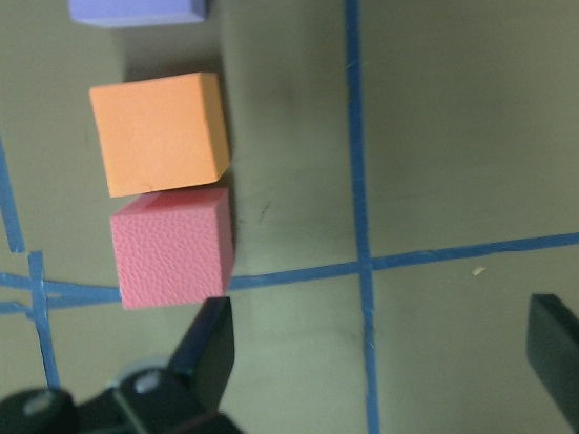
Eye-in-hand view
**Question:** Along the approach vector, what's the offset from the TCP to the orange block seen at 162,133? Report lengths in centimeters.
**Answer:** 11.8 centimeters

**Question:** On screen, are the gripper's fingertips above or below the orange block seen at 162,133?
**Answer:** below

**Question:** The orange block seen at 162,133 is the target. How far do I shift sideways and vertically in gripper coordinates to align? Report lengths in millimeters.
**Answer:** left: 114 millimeters and up: 40 millimeters

